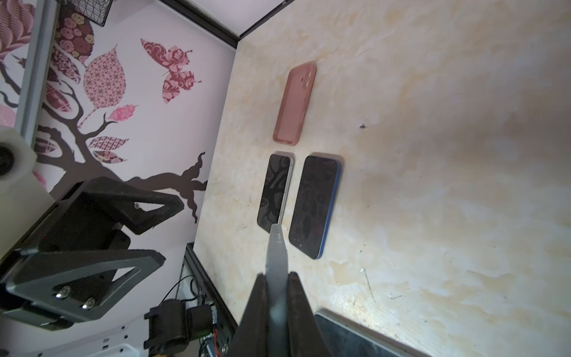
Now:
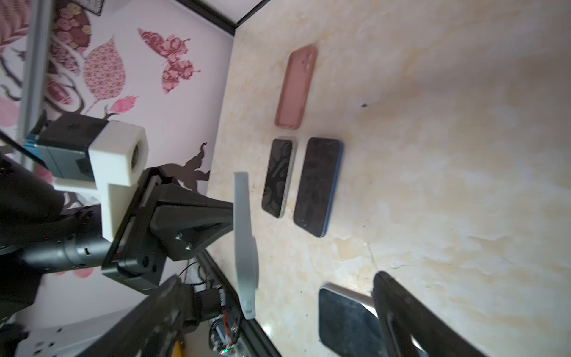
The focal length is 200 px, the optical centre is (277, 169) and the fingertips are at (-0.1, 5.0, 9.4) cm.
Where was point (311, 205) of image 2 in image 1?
[307, 225]
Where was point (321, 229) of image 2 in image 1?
[317, 251]
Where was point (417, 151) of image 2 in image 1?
[415, 177]
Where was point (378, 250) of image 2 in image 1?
[375, 278]
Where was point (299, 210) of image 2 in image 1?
[294, 229]
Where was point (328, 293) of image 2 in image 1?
[323, 320]
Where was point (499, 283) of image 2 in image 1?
[501, 324]
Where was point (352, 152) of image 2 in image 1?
[350, 173]
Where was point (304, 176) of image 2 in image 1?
[300, 194]
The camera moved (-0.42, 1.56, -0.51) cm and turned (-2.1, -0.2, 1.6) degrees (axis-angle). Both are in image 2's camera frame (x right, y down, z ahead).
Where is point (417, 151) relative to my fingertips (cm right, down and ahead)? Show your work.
In image 1: (415, 177)
Lens distortion: small, but non-square pixels can throw off triangulation
Depth ~ 23.0 cm
Right of the camera ~ 16.1 cm
Down from the camera ~ -1.9 cm
Offset = (right, down, depth) - fingertips = (16.1, -1.9, 23.0) - (-0.1, 5.0, 9.4) = (16.2, -6.9, 13.6) cm
Would closing now pinch that exact spot? no
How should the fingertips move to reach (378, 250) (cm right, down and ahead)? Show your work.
In image 1: (375, 278)
Lens distortion: small, but non-square pixels can throw off triangulation
Depth ~ 24.9 cm
Right of the camera ~ 12.7 cm
Down from the camera ~ 9.4 cm
Offset = (right, down, depth) - fingertips = (12.7, 9.4, 24.9) - (-0.1, 5.0, 9.4) = (12.8, 4.4, 15.5) cm
Would closing now pinch that exact spot? no
